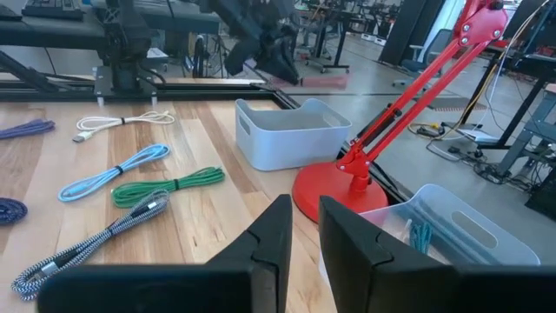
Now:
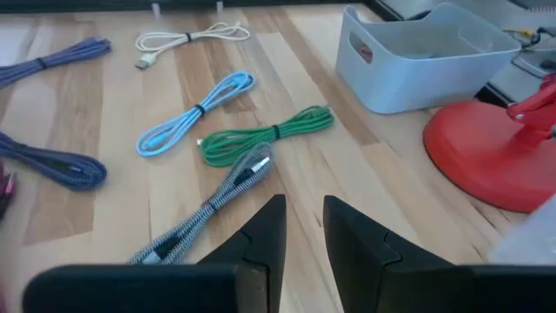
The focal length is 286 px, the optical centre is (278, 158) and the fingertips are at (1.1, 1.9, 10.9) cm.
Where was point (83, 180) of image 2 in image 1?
[4, 216]
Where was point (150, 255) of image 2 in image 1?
[50, 264]
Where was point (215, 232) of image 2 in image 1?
[110, 249]
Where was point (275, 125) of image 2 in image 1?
[176, 179]
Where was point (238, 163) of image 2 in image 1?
[137, 203]
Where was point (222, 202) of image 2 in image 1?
[119, 228]
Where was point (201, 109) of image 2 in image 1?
[119, 169]
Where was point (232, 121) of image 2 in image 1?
[144, 178]
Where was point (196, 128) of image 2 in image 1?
[114, 182]
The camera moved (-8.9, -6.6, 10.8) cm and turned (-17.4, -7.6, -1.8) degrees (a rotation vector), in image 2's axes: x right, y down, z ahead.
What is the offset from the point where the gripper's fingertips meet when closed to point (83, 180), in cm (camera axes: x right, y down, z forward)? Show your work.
Match in image 1: (4, 216)
Lens distortion: small
With the camera's turn undone = (4, 216) rotated by (17.4, 7.6, 1.8) degrees = (71, 120)
Parallax in y = 120 - 180 = -60 px
Pixels from centre = 120 - 158 = -38 px
Depth = (focal length * move down - pixels from centre * move ahead) / parallax = (286 * (-6.6) - (-38) * 10.8) / (-60) = (-1887.6 - (-410.4)) / (-60) = -1477.2 / (-60) = 24.6 cm
Right of the camera: about -16.9 cm
Down from the camera: about 1.9 cm
From the fingertips = (right, down, depth) - fingertips = (-16.9, 1.9, 24.6) - (1.1, 1.9, 10.9) = (-18.0, 0.0, 13.7) cm
Between the fingers? no
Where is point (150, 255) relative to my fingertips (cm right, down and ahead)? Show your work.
Match in image 1: (50, 264)
Lens distortion: small
With the camera's turn undone = (50, 264) rotated by (17.4, 7.6, 1.8) degrees = (115, 162)
Parallax in y = 162 - 255 = -93 px
Pixels from centre = 162 - 158 = 4 px
Depth = (focal length * move down - pixels from centre * move ahead) / parallax = (286 * (-6.6) - 4 * 10.8) / (-93) = (-1887.6 - 43.2) / (-93) = -1930.8 / (-93) = 20.8 cm
Right of the camera = (x - centre x) * depth / focal length = (150 - 278) * 20.8 / 286 = -9.3 cm
Down from the camera = (y - centre y) * depth / focal length = (255 - 158) * 20.8 / 286 = 7.1 cm
From the fingertips = (right, down, depth) - fingertips = (-9.3, 7.1, 20.8) - (1.1, 1.9, 10.9) = (-10.4, 5.2, 9.9) cm
Between the fingers? no
